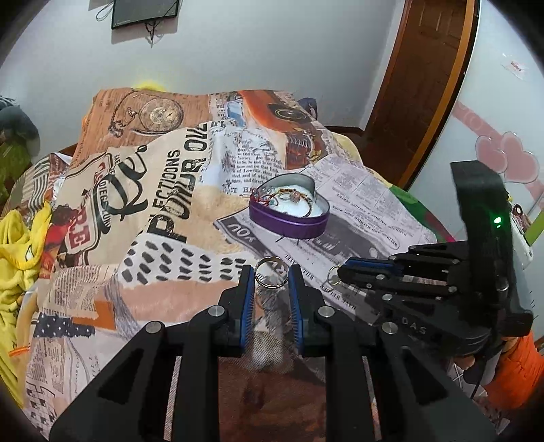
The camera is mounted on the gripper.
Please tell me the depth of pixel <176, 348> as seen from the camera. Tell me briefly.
Pixel <176, 348> is at a depth of 61 millimetres.

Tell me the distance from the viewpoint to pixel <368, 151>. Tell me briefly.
Looking through the camera, pixel <368, 151> is about 1948 millimetres away.

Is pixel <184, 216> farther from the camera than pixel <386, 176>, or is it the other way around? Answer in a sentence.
Of pixel <184, 216> and pixel <386, 176>, the more distant from the viewpoint is pixel <386, 176>.

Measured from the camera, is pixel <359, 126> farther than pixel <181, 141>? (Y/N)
Y

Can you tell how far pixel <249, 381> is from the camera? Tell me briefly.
The photo places pixel <249, 381> at a depth of 113 millimetres.

